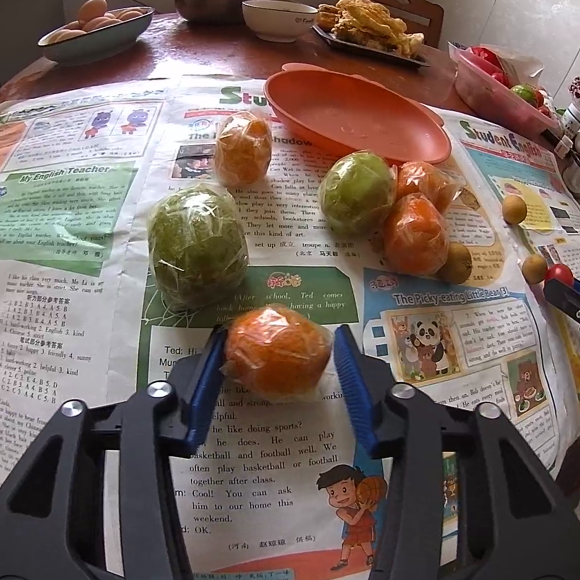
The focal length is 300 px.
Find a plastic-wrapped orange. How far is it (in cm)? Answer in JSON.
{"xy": [278, 353], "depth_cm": 9.5}
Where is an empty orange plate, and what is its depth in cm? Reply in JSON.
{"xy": [353, 114], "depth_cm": 24.4}
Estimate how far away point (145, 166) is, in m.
0.178
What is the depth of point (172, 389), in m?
0.076
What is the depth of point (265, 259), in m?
0.154
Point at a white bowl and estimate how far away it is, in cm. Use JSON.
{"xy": [280, 19], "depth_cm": 31.2}
